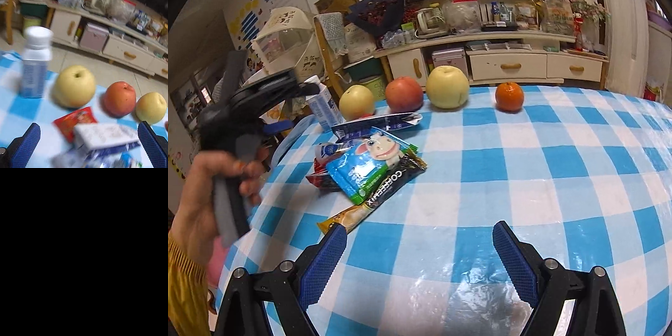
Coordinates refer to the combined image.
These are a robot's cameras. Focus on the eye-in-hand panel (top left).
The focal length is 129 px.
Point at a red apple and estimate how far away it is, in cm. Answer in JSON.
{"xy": [120, 98], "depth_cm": 25.3}
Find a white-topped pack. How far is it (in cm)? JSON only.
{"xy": [105, 136], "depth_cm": 18.1}
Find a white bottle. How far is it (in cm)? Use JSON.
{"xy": [36, 66], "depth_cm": 18.6}
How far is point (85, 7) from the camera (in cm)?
100.8
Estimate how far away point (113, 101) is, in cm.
26.1
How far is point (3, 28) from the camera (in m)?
1.206
